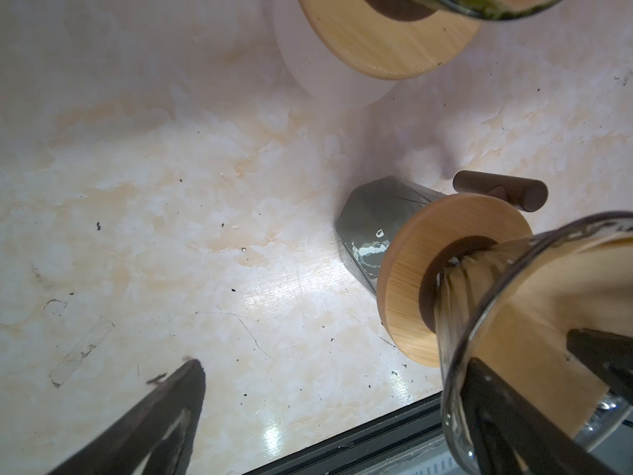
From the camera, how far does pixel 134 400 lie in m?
0.250

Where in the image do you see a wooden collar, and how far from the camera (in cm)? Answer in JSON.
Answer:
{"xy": [401, 268], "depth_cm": 13.8}

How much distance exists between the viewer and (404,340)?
5.90 inches

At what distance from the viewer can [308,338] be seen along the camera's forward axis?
267 millimetres

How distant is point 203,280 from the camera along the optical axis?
0.756 ft

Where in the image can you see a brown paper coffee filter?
(541, 329)

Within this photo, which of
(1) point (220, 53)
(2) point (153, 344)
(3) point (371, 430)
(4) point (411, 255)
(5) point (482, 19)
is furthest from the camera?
(3) point (371, 430)

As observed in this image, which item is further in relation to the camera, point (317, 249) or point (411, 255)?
point (317, 249)

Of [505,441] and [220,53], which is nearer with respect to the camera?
[505,441]

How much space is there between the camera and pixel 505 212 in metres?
0.139

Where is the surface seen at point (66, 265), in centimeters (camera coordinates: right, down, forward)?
(-18.5, 1.9, 20.8)

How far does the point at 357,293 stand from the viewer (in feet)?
0.862

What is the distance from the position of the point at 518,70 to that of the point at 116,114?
1.090 ft

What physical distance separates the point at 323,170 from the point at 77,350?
24.2cm

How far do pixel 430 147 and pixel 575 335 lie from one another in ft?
0.548

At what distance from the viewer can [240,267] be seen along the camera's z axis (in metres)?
0.233

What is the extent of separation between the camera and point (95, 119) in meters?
0.185

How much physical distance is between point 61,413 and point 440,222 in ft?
1.086

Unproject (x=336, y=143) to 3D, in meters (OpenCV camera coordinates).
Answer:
(0.017, -0.073, 0.218)
